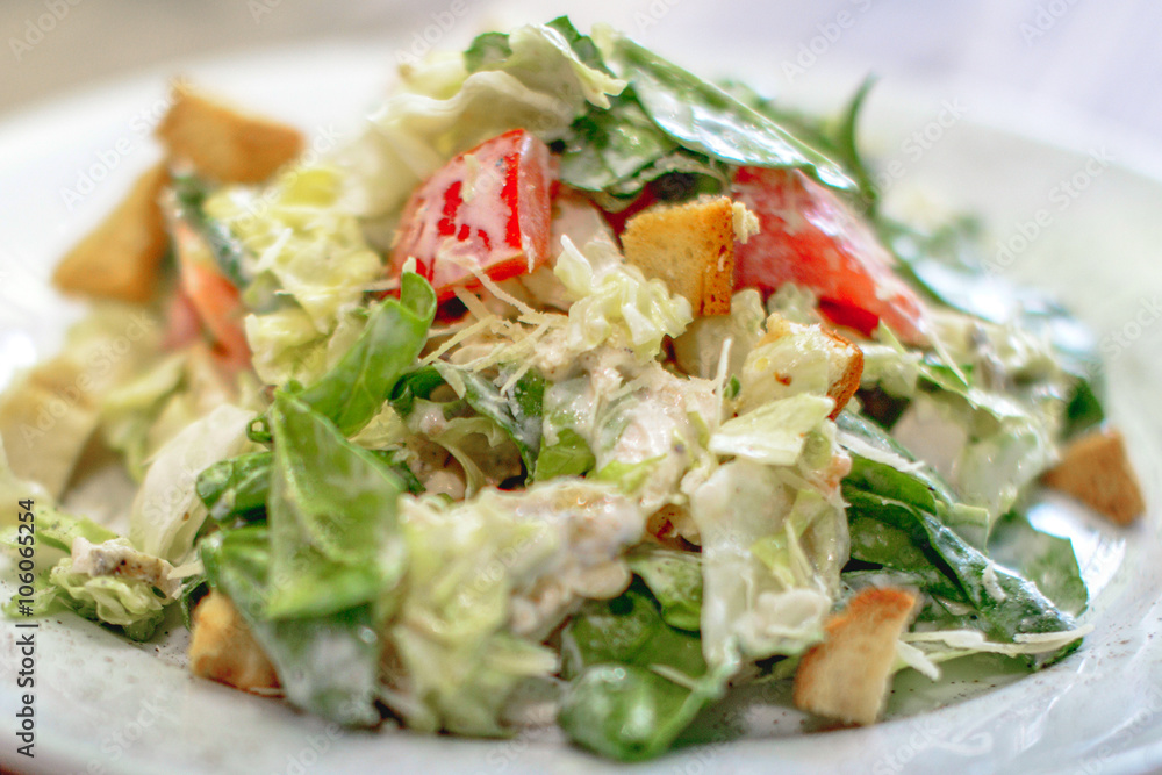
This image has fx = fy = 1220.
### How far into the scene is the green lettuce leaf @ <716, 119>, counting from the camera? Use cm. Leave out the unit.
21.9

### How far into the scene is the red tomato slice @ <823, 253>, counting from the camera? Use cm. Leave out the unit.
22.0

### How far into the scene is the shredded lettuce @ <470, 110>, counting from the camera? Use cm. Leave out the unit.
22.0

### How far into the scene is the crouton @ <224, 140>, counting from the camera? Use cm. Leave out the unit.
28.9

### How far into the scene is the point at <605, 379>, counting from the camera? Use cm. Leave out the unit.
19.6

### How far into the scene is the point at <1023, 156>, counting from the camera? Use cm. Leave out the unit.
32.7

